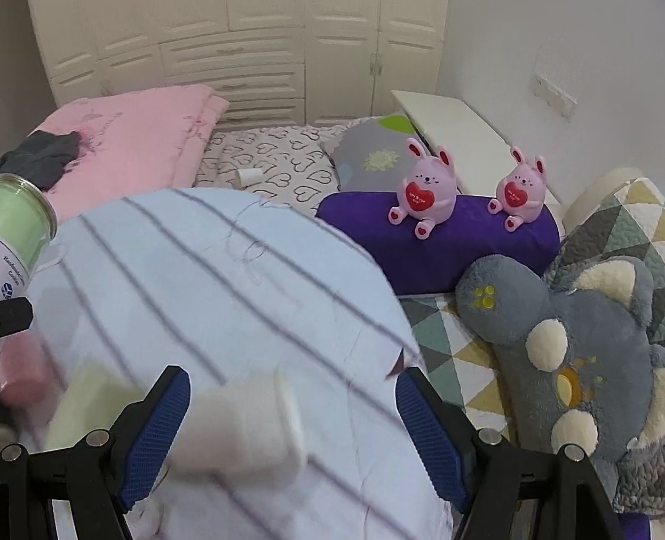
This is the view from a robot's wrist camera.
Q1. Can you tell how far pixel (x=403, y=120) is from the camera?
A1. It's about 1.189 meters away.

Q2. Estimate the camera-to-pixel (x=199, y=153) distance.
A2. 1.000 meters from the camera.

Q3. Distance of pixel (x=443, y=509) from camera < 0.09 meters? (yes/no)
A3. No

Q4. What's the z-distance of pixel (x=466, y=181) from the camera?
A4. Around 0.923 meters.

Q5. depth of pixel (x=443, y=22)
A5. The camera is 1.389 meters from pixel (x=443, y=22).

